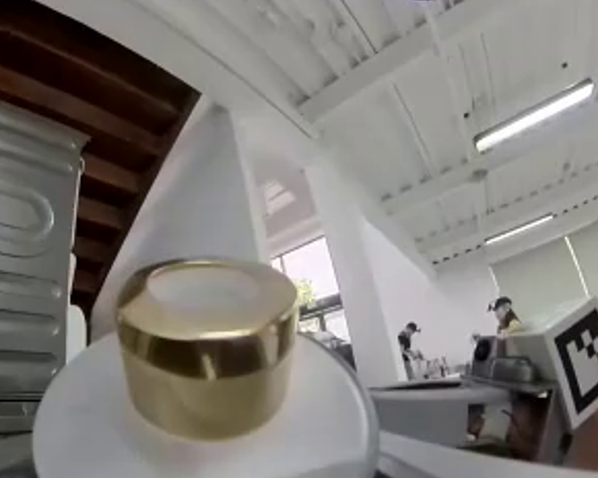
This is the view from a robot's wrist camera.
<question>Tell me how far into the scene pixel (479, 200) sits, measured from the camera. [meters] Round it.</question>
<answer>About 4.6 meters</answer>
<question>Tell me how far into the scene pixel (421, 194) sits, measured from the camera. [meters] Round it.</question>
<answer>About 3.8 meters</answer>
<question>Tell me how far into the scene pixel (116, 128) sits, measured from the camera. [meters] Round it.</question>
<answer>About 1.6 meters</answer>
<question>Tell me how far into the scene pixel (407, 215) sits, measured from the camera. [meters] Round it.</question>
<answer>About 4.4 meters</answer>
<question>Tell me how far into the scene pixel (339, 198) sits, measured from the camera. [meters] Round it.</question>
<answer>About 2.3 meters</answer>
